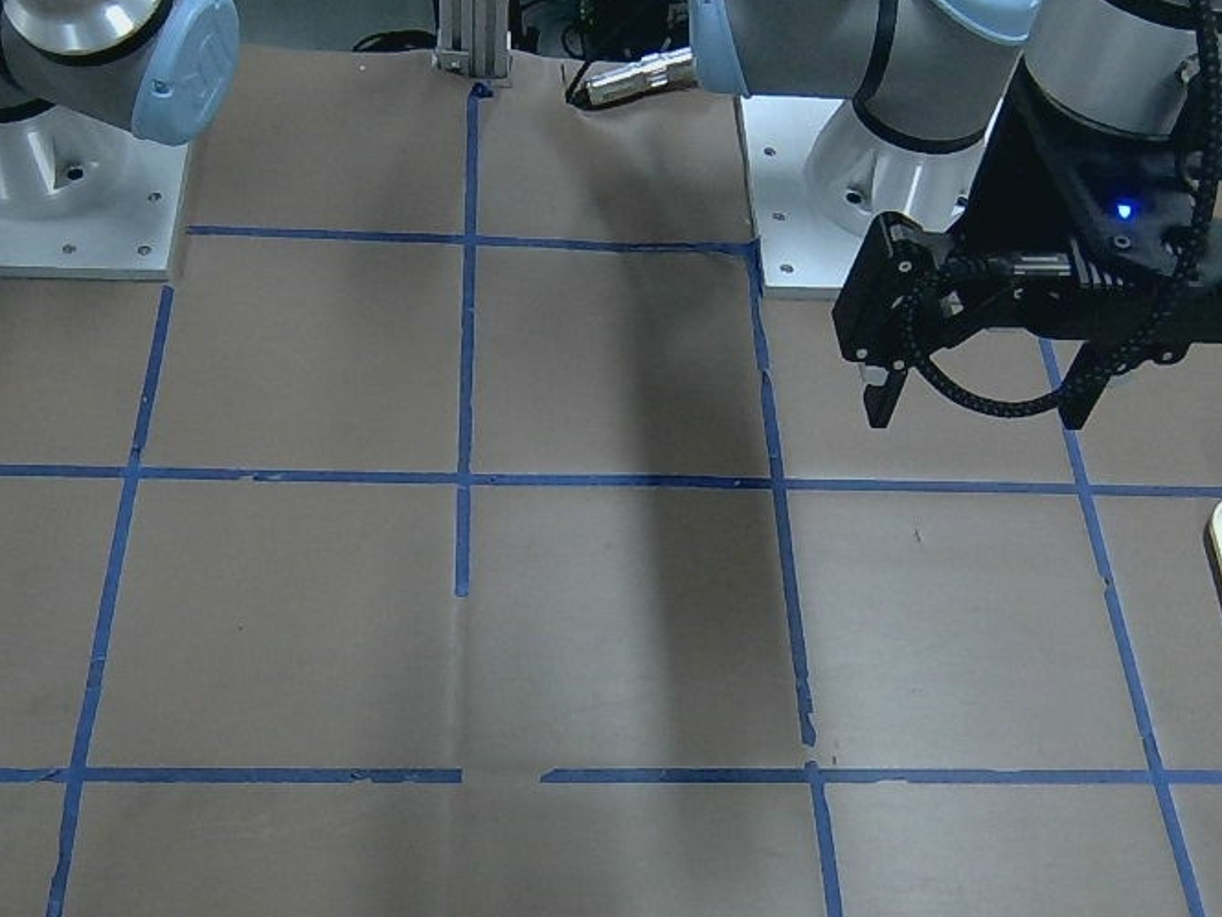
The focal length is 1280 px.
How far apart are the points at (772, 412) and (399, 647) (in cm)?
35.5
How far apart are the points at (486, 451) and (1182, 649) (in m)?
0.53
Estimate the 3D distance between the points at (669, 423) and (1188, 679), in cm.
42.0
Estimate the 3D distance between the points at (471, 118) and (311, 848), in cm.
68.4
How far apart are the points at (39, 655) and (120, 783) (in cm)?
11.5
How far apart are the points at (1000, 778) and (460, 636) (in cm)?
38.3
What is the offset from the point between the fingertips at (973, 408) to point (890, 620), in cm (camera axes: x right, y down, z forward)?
4.8, 10.8, 33.6
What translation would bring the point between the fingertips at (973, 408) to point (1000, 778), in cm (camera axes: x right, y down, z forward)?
10.6, 21.3, 27.3
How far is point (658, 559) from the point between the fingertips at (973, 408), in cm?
37.3
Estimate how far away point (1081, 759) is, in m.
0.88
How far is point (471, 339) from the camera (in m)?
1.03
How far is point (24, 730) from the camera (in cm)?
85.6
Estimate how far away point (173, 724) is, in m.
0.86
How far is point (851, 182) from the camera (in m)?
1.09
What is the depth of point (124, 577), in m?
0.91
